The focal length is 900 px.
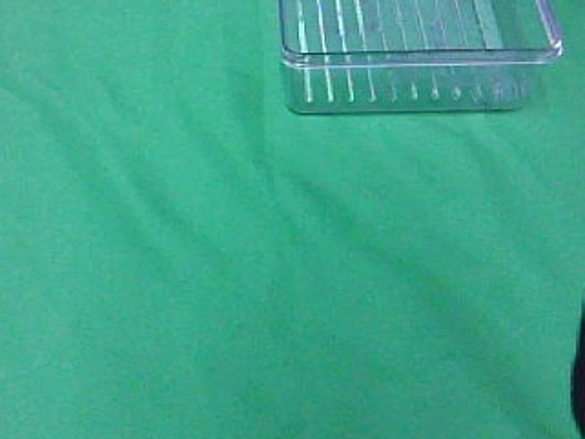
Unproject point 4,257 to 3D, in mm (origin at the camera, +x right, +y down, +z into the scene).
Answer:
(-131, 18, 406)

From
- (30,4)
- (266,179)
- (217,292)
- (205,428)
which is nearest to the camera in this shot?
(205,428)

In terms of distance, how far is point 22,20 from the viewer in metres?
0.49

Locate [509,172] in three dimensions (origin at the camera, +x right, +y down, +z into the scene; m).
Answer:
(0.105, -0.024, 0.449)

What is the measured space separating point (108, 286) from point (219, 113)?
111mm

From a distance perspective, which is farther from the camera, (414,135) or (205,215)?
(414,135)

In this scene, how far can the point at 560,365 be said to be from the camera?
0.40 meters

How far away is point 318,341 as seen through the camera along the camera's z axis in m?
0.39

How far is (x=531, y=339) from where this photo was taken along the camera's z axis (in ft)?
1.32

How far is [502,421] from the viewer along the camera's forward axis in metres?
0.38

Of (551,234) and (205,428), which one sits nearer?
(205,428)

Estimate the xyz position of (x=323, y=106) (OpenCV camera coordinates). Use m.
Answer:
(0.016, -0.058, 0.462)

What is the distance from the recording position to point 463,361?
394mm

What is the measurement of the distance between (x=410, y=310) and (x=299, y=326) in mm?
49

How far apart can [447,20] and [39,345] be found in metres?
0.28

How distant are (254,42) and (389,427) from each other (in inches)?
8.55

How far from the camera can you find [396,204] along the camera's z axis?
1.425 feet

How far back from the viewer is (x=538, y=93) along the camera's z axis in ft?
1.57

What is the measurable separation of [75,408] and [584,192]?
0.25 m

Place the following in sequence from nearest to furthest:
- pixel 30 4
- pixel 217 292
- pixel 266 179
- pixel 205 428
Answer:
pixel 205 428 → pixel 217 292 → pixel 266 179 → pixel 30 4

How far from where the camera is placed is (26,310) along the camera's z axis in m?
0.39

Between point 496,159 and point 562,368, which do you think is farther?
point 496,159

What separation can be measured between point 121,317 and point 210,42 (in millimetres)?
169
